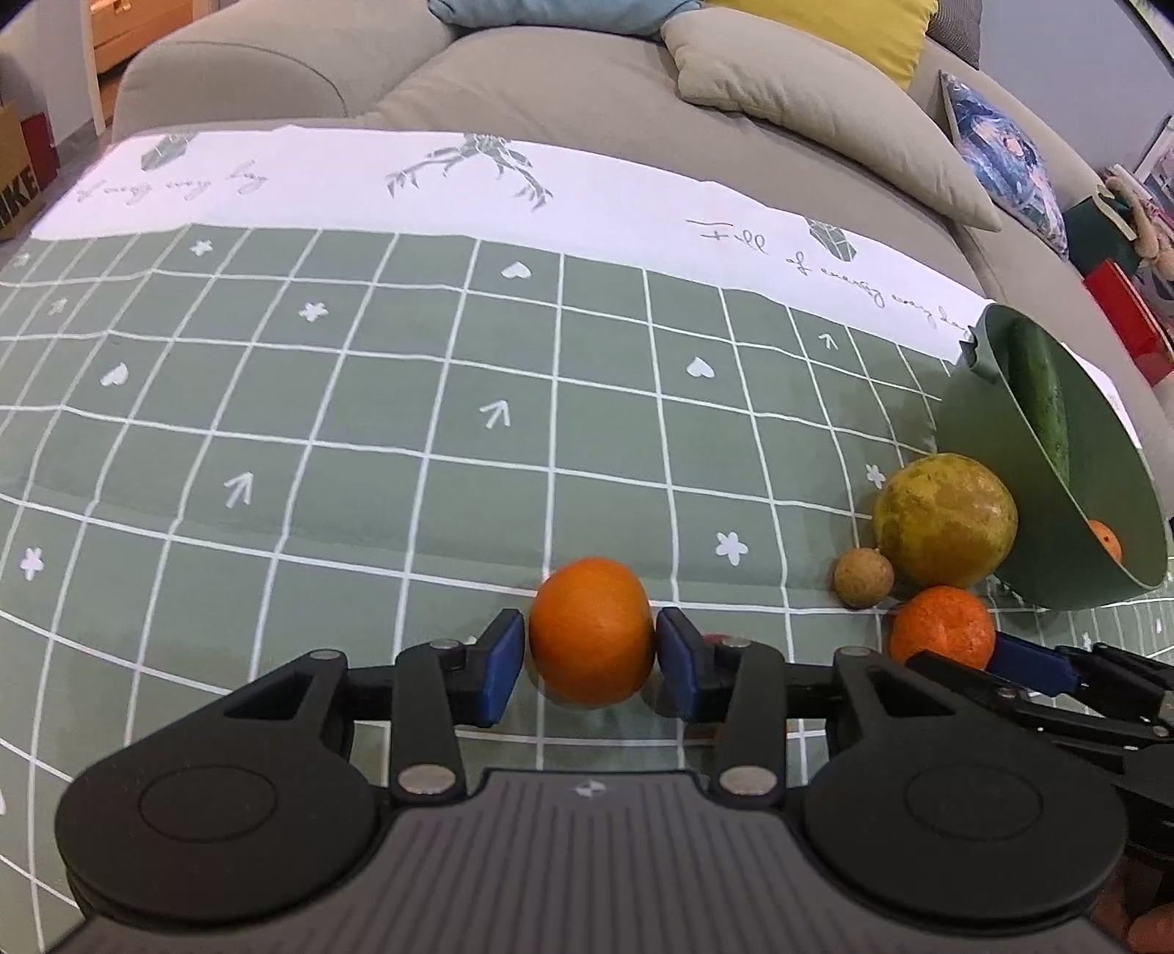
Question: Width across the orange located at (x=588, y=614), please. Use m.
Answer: 0.033 meters

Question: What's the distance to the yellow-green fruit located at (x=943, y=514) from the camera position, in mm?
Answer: 190 millimeters

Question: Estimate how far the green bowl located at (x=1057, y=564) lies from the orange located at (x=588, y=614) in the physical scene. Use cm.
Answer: 23.4 centimeters

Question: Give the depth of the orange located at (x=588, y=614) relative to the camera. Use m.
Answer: 0.136 meters

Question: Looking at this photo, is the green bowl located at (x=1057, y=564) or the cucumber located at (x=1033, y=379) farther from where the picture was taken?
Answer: The cucumber

